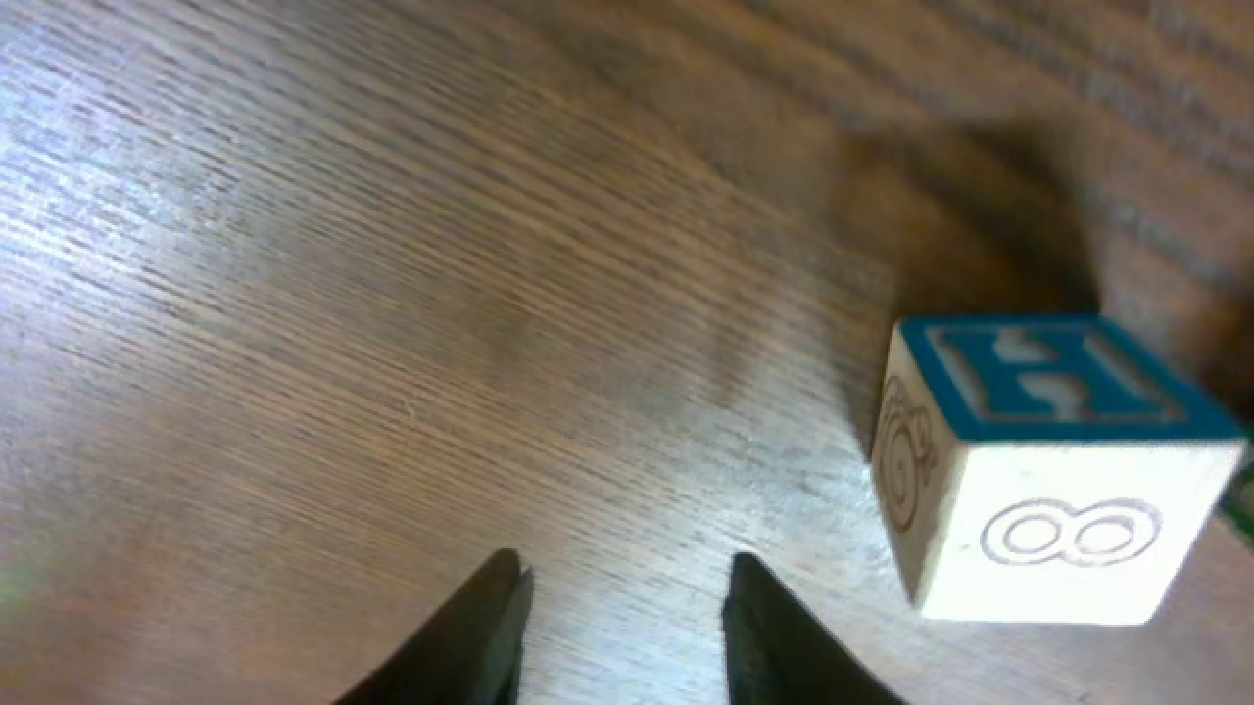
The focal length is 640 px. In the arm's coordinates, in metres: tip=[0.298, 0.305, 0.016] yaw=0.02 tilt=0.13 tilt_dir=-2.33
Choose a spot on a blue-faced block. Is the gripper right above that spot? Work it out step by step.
Blue-faced block: at (1055, 457)
Spot straight below the gripper: (633, 475)
Gap right in the image ~ 0.048 m
Gap up in the image ~ 0.033 m
Image right, in the arm's axes = (cos(yaw), sin(yaw)) = (cos(0.02), sin(0.02)) = (1.000, 0.020)
Image up, in the arm's axes = (-sin(yaw), cos(yaw)) = (-0.020, 1.000)
Move = gap right * image right + gap up * image up = 0.048 * (1.000, 0.020) + 0.033 * (-0.020, 1.000) = (0.047, 0.034) m
New position = tip + move = (0.298, 0.305) + (0.047, 0.034) = (0.345, 0.339) m
Distance to move = sqrt(0.047**2 + 0.034**2) = 0.058 m
Lined up (within 0.02 m)? 0.058 >= 0.02, so no
